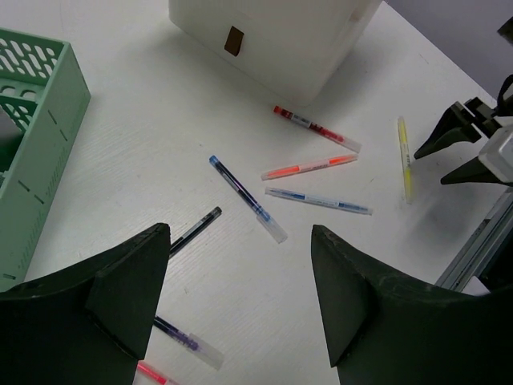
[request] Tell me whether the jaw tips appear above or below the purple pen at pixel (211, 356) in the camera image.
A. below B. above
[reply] B.
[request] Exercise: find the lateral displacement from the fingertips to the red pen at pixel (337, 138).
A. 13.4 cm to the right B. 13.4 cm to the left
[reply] A.
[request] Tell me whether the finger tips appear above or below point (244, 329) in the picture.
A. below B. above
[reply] B.
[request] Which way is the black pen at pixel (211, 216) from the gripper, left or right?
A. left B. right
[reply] A.
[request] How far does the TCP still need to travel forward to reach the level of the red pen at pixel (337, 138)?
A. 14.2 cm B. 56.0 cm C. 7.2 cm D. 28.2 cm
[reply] D.
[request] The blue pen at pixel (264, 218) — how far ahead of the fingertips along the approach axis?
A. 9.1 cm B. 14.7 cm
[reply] B.
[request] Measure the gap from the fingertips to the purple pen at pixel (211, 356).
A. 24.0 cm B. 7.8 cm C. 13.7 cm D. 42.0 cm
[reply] A.
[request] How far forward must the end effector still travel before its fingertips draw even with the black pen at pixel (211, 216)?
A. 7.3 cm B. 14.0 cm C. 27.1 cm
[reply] B.
